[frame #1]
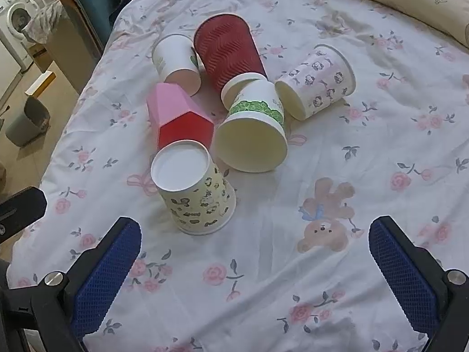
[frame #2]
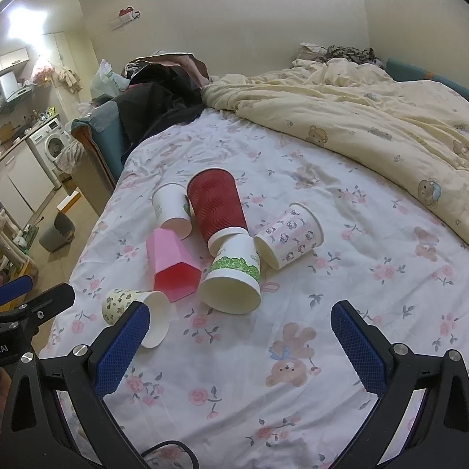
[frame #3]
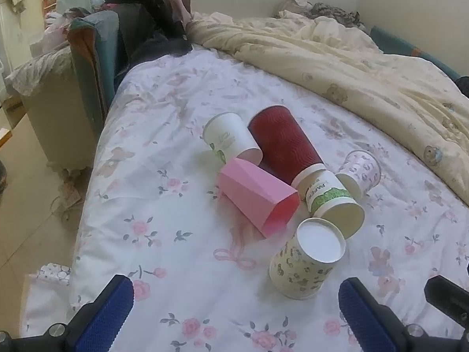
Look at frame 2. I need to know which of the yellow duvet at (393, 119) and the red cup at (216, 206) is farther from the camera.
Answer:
the yellow duvet
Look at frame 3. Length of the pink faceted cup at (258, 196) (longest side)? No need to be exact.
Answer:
around 11 cm
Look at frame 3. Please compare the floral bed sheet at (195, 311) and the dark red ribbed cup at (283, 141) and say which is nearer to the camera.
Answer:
the floral bed sheet
